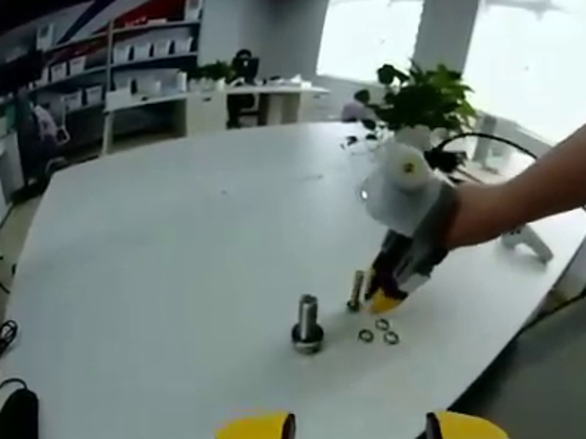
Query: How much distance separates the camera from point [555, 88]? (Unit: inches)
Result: 68 inches
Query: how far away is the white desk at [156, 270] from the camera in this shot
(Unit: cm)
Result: 45 centimeters
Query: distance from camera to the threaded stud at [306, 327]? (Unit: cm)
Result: 31 centimeters
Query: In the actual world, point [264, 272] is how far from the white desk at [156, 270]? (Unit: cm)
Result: 17 centimeters
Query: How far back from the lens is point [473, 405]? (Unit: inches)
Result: 10 inches
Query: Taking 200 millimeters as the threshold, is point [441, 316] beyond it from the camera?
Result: Yes
